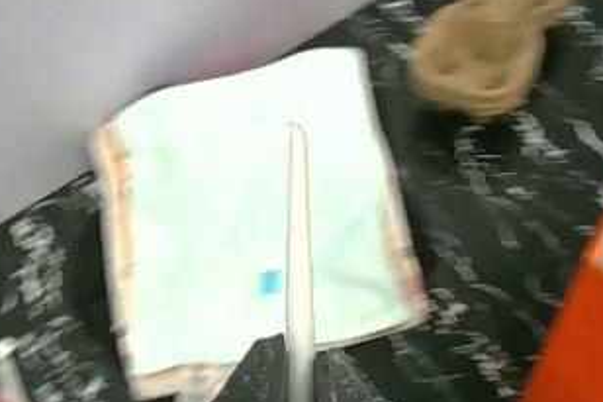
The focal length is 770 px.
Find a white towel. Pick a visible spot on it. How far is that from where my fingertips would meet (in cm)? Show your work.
Where the fingertips would meet: pixel (306, 363), depth ≈ 14.9 cm
White towel: pixel (192, 157), depth ≈ 69.1 cm
Forward = object depth - fingertip depth = 69.1 - 14.9 = 54.2 cm
Right of the fingertips ≈ -10.9 cm
Down from the fingertips ≈ -11.5 cm
Straight-line distance = √(forward² + right² + down²) = √(54.2² + (-10.9)² + (-11.5)²) = 56.5 cm
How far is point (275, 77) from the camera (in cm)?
70.7
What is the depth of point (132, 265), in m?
0.670
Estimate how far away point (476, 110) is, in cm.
69.1
